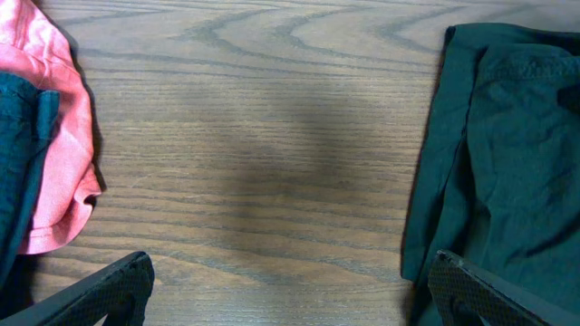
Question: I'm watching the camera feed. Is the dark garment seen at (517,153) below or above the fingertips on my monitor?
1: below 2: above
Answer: 2

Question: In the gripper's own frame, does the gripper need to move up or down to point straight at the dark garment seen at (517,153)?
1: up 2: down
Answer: 2

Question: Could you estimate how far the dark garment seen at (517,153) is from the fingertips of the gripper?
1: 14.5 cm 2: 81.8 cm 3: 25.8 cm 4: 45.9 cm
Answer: 3

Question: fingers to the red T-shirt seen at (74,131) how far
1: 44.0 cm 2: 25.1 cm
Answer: 2

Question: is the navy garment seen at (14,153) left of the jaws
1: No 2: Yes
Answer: 2

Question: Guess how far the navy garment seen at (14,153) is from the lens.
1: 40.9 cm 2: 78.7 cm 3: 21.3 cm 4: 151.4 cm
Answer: 3

